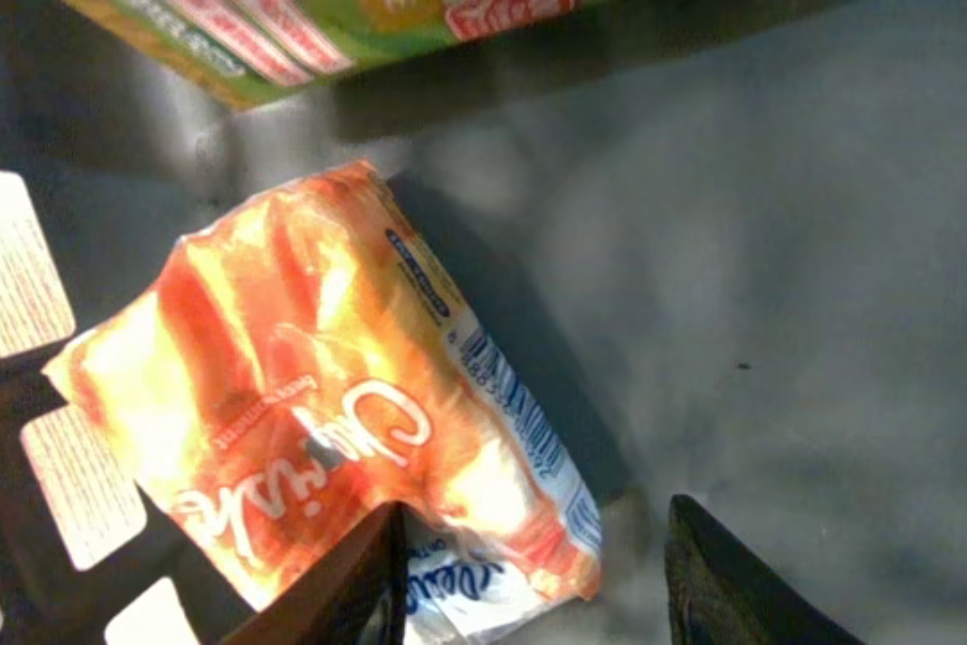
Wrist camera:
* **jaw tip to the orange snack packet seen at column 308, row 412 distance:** 4.1 cm
